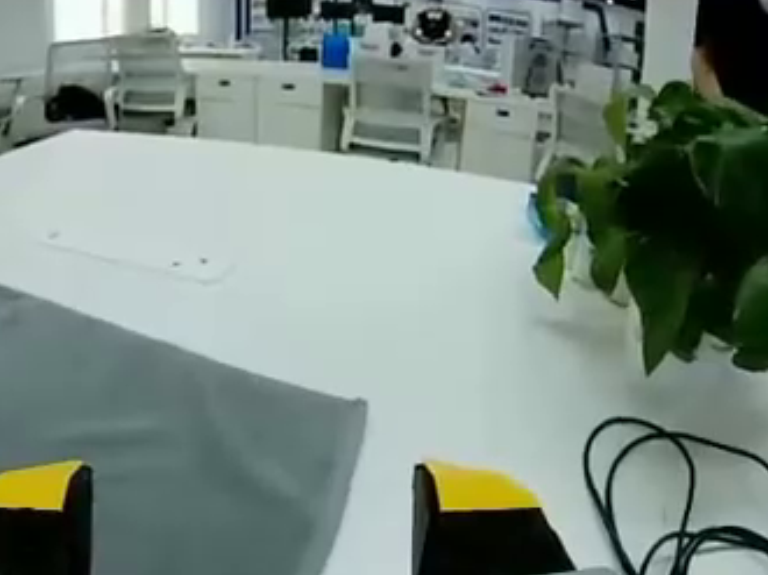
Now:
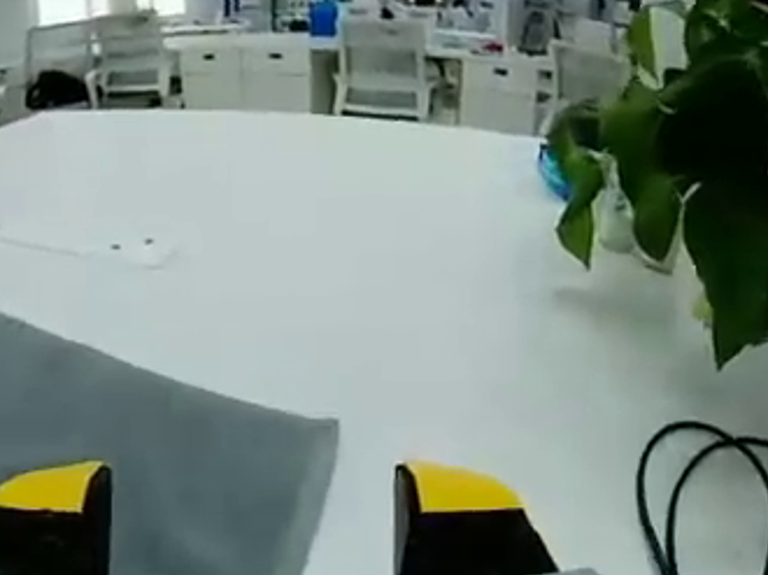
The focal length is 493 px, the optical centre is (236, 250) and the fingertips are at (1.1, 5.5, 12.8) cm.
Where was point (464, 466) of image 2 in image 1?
[479, 466]
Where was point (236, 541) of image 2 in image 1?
[292, 487]
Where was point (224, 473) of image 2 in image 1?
[282, 439]
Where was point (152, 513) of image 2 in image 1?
[229, 467]
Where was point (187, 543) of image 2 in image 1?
[254, 488]
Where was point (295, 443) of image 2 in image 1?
[332, 418]
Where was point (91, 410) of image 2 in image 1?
[175, 393]
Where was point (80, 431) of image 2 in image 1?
[167, 408]
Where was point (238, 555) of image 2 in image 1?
[296, 496]
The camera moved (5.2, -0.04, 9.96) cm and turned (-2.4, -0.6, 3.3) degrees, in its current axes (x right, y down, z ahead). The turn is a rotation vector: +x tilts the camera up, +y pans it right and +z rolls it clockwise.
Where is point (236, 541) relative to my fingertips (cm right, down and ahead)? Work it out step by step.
Match in image 1: (292, 487)
Lens distortion: too large to triangulate
Estimated depth ≈ 20.4 cm
Right of the camera ≈ 0.0 cm
Down from the camera ≈ 13.8 cm
Offset = (right, down, depth) − fingertips = (0.0, 13.8, 20.4) − (1.1, 5.5, 12.8) = (-1.1, 8.3, 7.6) cm
Would the fingertips close on that exact spot? no
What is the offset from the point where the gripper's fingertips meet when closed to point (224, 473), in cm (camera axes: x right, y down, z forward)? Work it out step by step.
Match in image 1: (282, 439)
Lens distortion: too large to triangulate
Estimated depth ≈ 24.1 cm
Right of the camera ≈ -0.6 cm
Down from the camera ≈ 11.8 cm
Offset = (right, down, depth) − fingertips = (-0.6, 11.8, 24.1) − (1.1, 5.5, 12.8) = (-1.7, 6.3, 11.3) cm
Would the fingertips close on that exact spot? no
